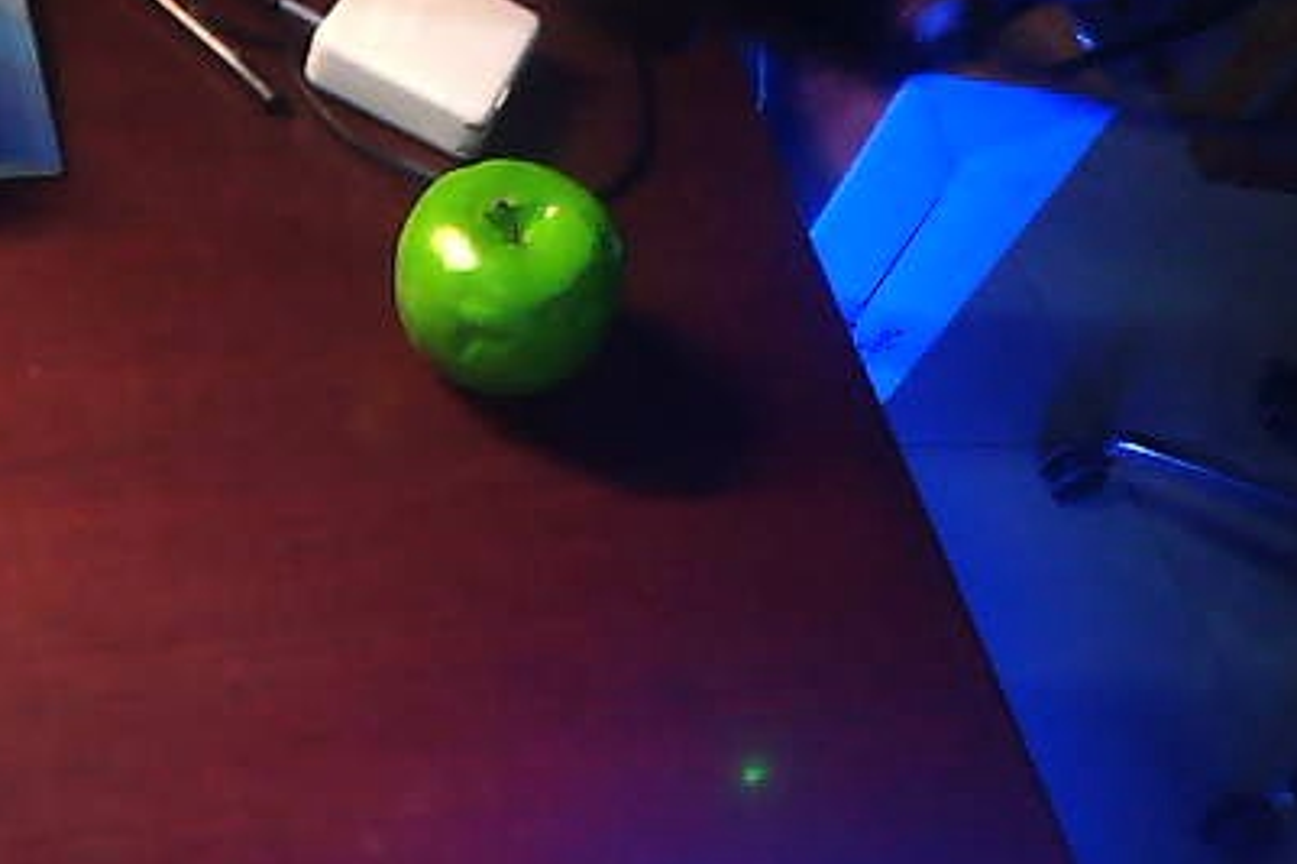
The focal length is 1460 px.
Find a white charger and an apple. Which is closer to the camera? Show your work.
White charger: at (422, 46), depth ≈ 60.5 cm
Apple: at (506, 254), depth ≈ 49.4 cm
Compare the depths: 49.4 < 60.5
Answer: apple
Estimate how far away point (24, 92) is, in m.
0.56
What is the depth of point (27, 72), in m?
0.57
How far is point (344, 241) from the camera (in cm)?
56.9
